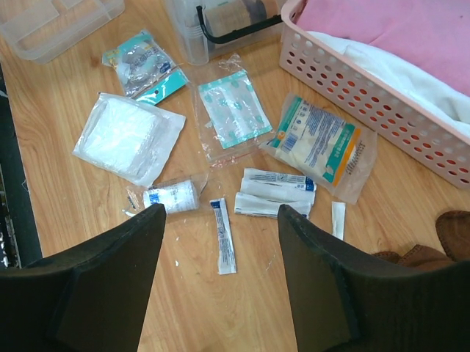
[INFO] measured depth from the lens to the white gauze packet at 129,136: 330 millimetres
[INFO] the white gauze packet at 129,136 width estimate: 104 millimetres
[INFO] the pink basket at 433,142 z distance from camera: 292 millimetres
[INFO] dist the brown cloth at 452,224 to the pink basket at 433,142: 100 millimetres
